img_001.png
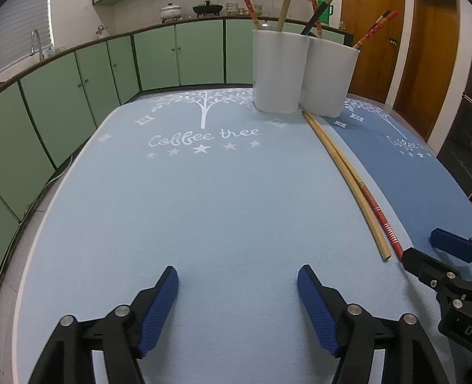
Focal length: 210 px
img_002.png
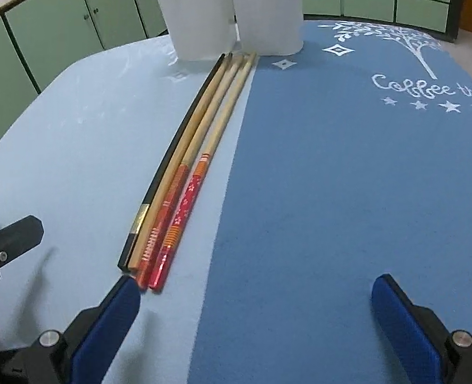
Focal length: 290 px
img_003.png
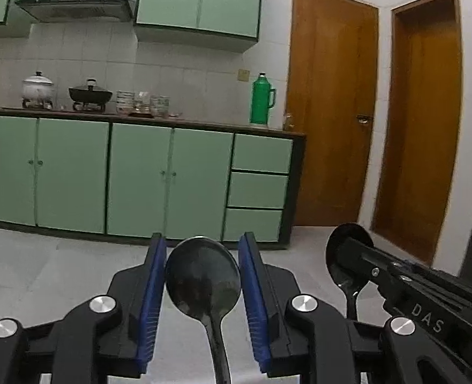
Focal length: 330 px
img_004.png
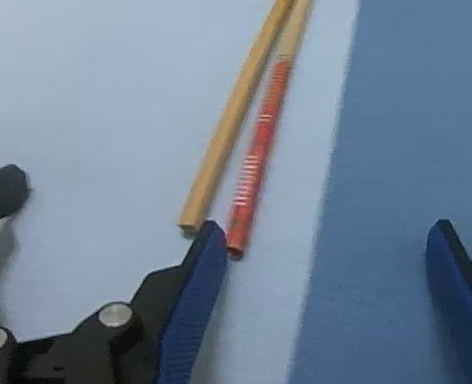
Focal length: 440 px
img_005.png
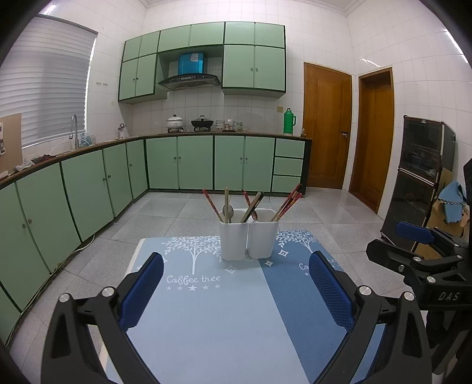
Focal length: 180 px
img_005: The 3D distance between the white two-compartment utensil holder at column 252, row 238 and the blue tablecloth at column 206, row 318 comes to 226 mm.
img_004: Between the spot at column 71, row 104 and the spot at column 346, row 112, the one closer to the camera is the spot at column 346, row 112.
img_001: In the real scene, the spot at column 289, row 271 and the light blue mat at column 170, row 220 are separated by 93 mm, point to point.
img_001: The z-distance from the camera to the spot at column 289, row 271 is 121 mm.
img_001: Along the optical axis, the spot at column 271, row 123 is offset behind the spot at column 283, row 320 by 160 mm.
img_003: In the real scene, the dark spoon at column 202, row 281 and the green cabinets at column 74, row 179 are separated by 1936 mm, point to point.
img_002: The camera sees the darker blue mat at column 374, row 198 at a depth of 143 mm.
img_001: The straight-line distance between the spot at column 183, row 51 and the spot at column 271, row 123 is 1982 mm.
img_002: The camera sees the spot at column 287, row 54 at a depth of 269 mm.
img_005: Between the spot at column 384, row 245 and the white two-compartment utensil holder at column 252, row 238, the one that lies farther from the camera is the white two-compartment utensil holder at column 252, row 238.
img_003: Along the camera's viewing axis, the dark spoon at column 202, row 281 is 118 mm out.
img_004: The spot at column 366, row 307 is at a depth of 117 mm.
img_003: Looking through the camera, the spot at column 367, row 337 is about 75 mm away.
